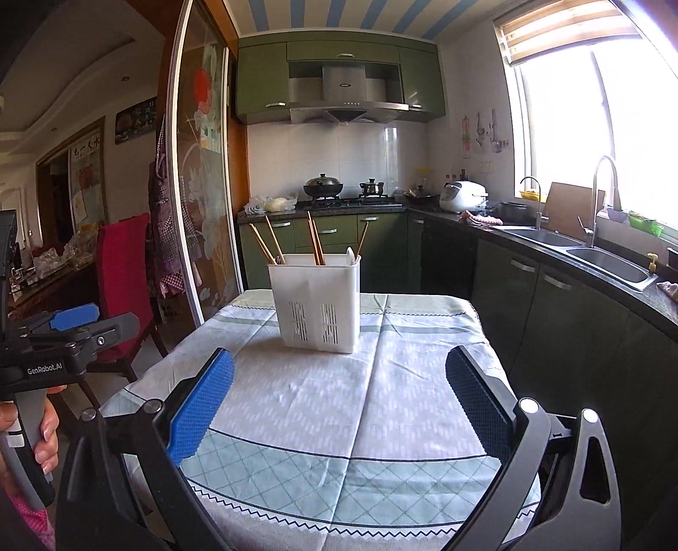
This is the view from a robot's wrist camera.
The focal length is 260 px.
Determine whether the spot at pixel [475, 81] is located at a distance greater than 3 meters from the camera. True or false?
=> false
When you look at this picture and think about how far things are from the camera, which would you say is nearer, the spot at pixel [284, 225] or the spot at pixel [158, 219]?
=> the spot at pixel [158, 219]
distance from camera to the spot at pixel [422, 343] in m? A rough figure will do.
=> 0.44 meters
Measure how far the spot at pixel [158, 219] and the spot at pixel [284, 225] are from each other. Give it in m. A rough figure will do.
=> 0.93 meters
